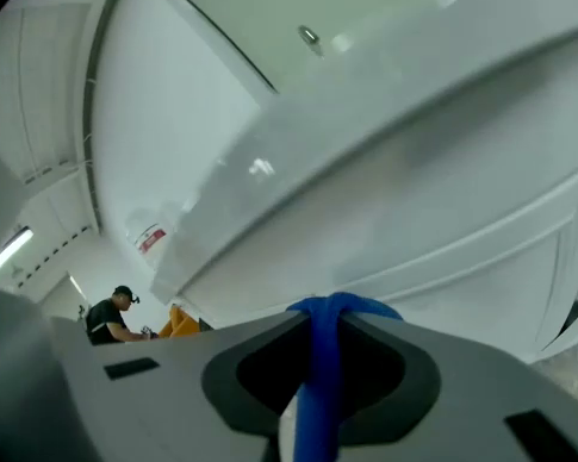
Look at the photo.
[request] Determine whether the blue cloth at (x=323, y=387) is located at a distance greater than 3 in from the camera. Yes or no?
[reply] yes
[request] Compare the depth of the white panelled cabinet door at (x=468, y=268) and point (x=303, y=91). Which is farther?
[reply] the white panelled cabinet door at (x=468, y=268)
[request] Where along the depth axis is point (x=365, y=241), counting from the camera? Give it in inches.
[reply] 5.1 in
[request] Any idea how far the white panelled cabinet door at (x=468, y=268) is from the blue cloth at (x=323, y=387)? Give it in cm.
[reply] 14.8 cm
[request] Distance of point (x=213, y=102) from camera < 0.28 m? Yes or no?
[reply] no
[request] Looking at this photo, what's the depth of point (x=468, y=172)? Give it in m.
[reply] 0.072 m
